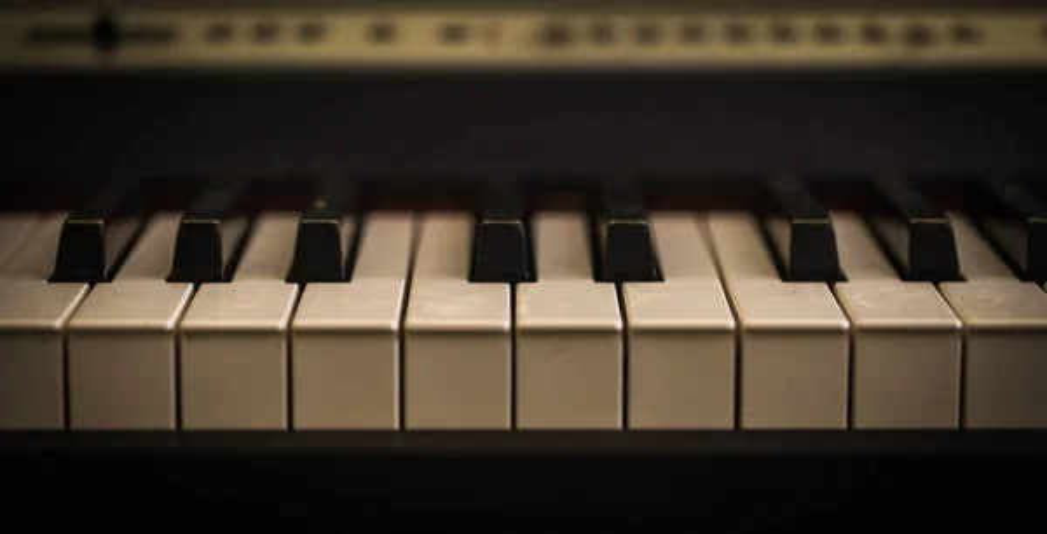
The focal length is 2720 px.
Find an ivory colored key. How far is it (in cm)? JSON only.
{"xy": [567, 335], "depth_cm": 58.7}
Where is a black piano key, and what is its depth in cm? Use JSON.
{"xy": [801, 232], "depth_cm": 62.1}
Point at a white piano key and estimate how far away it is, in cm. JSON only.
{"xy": [782, 335], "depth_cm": 58.8}
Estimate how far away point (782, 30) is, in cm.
66.3
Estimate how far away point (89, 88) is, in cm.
68.3
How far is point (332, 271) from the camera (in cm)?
61.4
